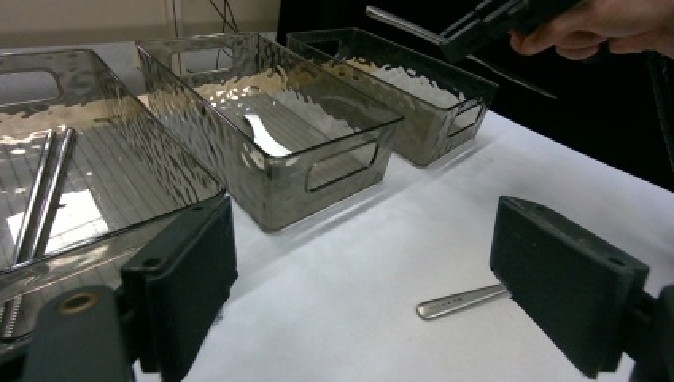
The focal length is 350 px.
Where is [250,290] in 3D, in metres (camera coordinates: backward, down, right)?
(-0.244, 0.070, -0.061)

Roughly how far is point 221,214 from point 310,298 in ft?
0.57

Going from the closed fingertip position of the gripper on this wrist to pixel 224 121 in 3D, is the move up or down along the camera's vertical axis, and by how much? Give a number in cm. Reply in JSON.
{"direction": "up", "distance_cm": 6.2}

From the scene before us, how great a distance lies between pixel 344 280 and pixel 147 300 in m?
0.21

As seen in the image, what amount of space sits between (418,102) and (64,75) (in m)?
0.35

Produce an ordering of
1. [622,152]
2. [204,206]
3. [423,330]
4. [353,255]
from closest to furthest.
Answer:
[204,206] < [423,330] < [353,255] < [622,152]

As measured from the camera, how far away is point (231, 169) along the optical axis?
29.2cm

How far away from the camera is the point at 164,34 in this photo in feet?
4.53

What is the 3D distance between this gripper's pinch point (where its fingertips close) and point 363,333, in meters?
0.15

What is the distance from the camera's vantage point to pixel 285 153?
358mm

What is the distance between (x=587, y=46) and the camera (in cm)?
31.0

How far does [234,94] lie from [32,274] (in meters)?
0.36

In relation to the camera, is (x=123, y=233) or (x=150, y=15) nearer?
(x=123, y=233)

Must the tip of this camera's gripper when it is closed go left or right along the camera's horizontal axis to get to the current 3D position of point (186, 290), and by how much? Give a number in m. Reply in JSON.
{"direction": "left", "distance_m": 0.040}

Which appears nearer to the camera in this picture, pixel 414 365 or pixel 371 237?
pixel 414 365

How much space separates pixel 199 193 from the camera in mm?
236

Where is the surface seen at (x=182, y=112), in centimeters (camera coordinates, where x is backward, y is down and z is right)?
(-33.4, -7.7, -15.0)

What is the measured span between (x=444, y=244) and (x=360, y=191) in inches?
3.78

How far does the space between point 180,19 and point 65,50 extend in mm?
1281

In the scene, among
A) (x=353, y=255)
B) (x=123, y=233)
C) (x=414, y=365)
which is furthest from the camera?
(x=353, y=255)

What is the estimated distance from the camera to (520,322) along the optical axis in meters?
0.26

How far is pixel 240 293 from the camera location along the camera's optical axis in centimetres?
24.0

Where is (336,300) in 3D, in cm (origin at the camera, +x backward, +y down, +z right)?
(-24.9, 7.8, -0.1)

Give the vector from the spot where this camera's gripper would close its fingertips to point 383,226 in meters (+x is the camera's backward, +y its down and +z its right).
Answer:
(-0.204, 0.025, 0.034)

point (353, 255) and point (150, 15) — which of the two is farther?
point (150, 15)

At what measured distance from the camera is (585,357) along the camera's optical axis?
68mm

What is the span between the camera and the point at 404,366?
219mm
